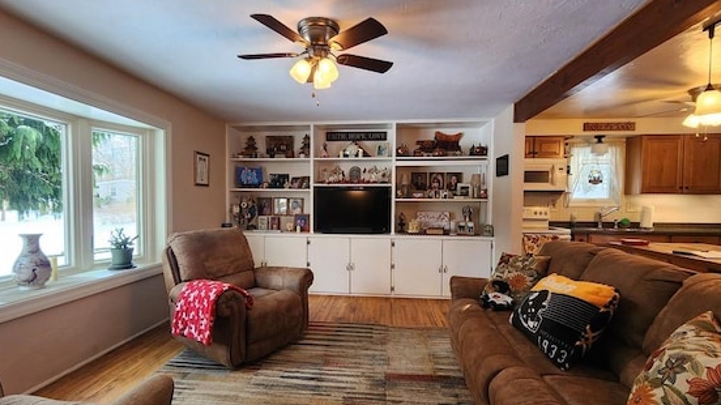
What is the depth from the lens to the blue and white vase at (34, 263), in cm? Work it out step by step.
Edges: (32, 233), (32, 288)
Actual span parallel to the image plane ≈ 37.1 cm
Span in the image = 288 − 233 = 55 px
Focal length ≈ 340 px
Distance from the camera = focal length × actual span / span in the image = 340 × 37.1 / 55 = 229.3 cm
